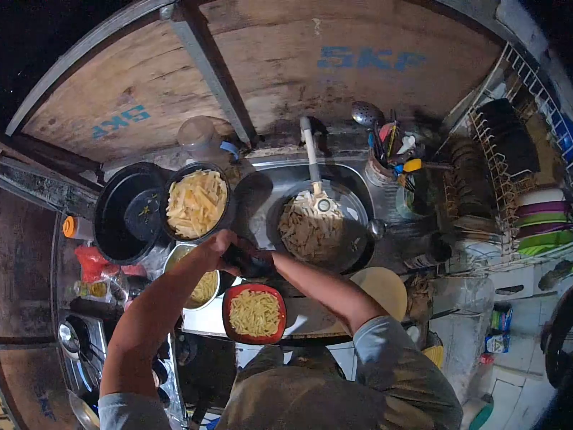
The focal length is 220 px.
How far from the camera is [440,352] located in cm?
69.5

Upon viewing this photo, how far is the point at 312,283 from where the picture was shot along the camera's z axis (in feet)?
1.383

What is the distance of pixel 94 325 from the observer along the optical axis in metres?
0.574

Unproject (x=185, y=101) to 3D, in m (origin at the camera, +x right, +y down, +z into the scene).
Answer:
(-0.273, -0.322, 0.506)

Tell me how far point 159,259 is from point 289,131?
74.2cm

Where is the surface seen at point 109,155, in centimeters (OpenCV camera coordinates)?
(-72.9, -26.3, 67.3)

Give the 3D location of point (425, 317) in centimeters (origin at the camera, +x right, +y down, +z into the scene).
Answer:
(46.2, 32.2, 55.2)

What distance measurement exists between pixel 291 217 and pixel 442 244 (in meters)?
0.525

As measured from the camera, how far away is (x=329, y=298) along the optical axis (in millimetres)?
397

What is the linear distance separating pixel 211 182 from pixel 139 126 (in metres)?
0.331

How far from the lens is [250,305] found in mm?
576

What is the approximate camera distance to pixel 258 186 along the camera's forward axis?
2.502ft

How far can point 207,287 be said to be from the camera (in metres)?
0.606

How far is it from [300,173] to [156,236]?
26.55 inches

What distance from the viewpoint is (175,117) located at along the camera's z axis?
56.0cm

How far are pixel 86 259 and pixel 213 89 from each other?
2.902 ft

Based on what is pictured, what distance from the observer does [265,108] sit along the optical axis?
59.1cm
